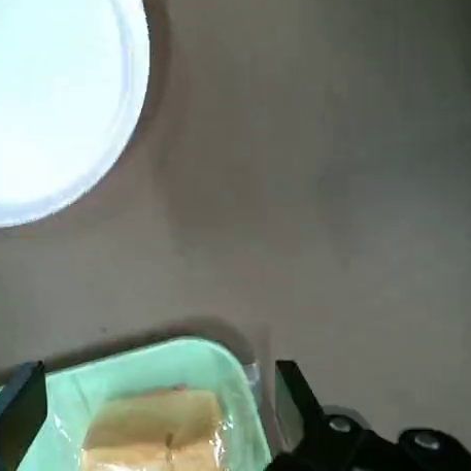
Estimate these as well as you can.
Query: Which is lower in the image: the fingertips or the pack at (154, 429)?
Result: the pack at (154, 429)
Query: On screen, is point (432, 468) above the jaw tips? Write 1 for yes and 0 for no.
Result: 0
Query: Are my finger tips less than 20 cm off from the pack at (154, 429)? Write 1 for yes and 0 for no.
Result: 1
